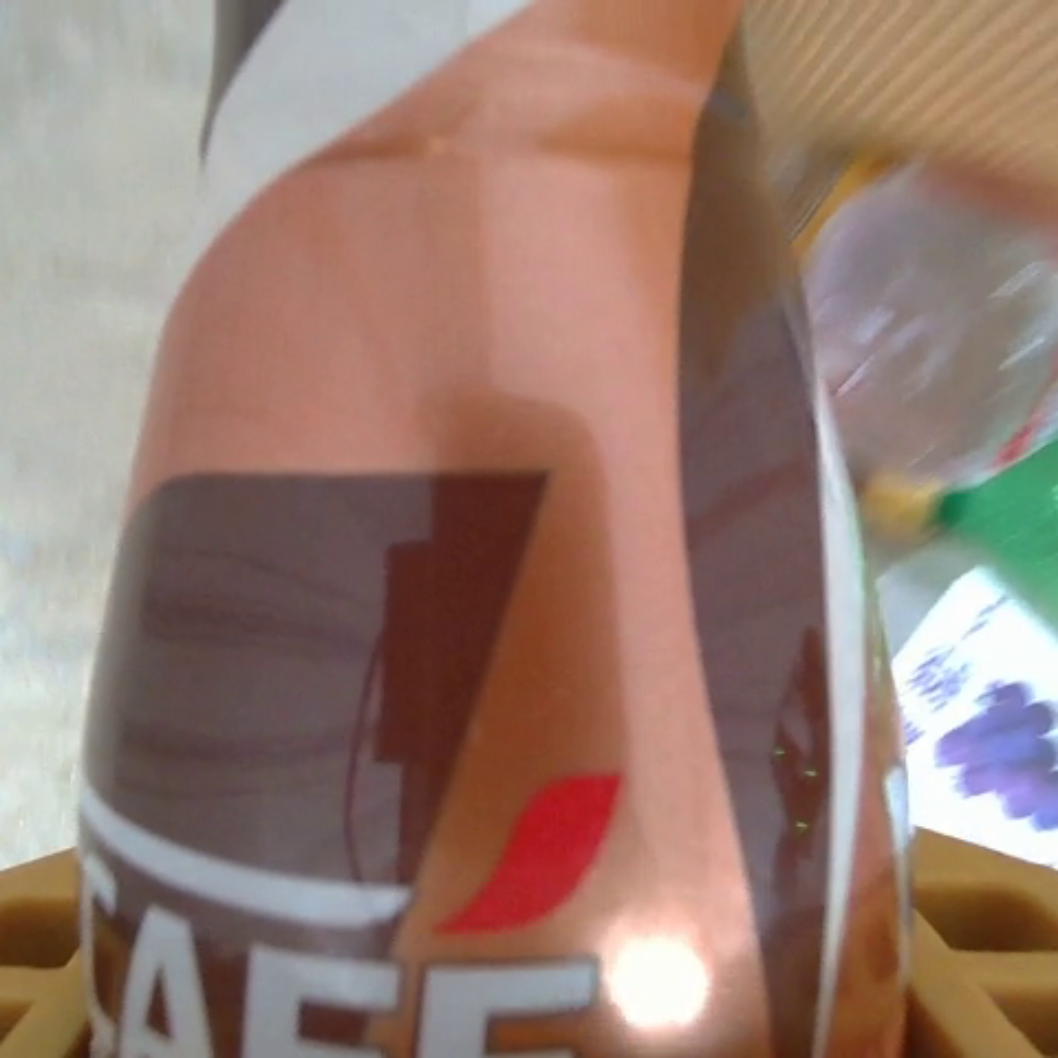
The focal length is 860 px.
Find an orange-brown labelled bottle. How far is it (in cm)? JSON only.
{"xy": [494, 732], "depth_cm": 5.2}
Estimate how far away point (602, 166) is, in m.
0.061
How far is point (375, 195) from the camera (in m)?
0.060
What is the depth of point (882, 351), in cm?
18.2
